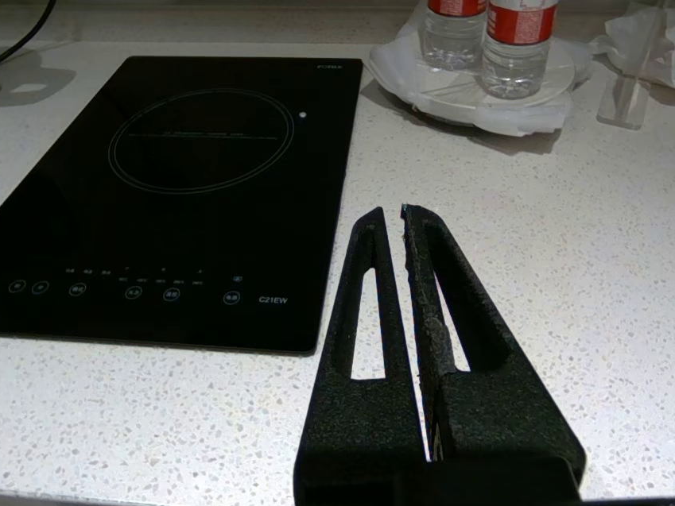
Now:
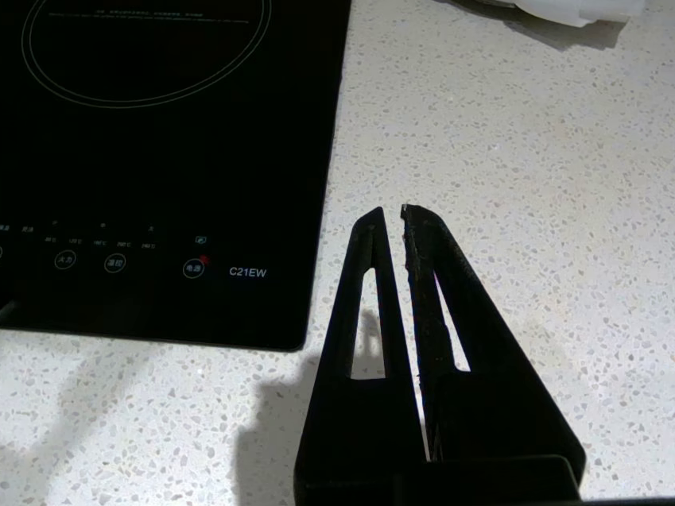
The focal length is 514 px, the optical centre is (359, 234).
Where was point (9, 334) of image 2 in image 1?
[85, 345]
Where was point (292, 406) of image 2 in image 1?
[305, 394]
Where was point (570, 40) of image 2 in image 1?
[517, 148]
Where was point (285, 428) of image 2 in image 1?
[299, 410]
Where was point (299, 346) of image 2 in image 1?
[311, 351]
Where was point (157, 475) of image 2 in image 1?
[196, 444]
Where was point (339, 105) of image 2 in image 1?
[343, 191]
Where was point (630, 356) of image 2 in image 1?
[570, 357]
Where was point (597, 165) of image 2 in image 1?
[539, 229]
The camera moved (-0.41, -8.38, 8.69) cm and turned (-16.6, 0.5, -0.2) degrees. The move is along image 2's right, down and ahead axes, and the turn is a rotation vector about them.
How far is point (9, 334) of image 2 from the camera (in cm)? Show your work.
In image 1: (85, 345)
Lens distortion: small
Without the rotation = (85, 345) rotated by (16.6, -0.5, 0.2) degrees = (84, 194)
Disparity in y = 194 − 334 = -140 px
Pixels from centre = 194 − 234 = -40 px
Depth = (focal length × move down − pixels from centre × move ahead) / disparity = (514 × (-8.38) − (-40) × 8.69) / (-140) = (-4307.32 − (-347.6)) / (-140) = -3959.72 / (-140) = 28.3 cm
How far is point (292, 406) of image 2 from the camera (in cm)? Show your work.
In image 1: (305, 394)
Lens distortion: small
Without the rotation = (305, 394) rotated by (16.6, -0.5, 0.2) degrees = (303, 240)
Disparity in y = 240 − 406 = -166 px
Pixels from centre = 240 − 234 = 6 px
Depth = (focal length × move down − pixels from centre × move ahead) / disparity = (514 × (-8.38) − 6 × 8.69) / (-166) = (-4307.32 − 52.14) / (-166) = -4359.46 / (-166) = 26.3 cm
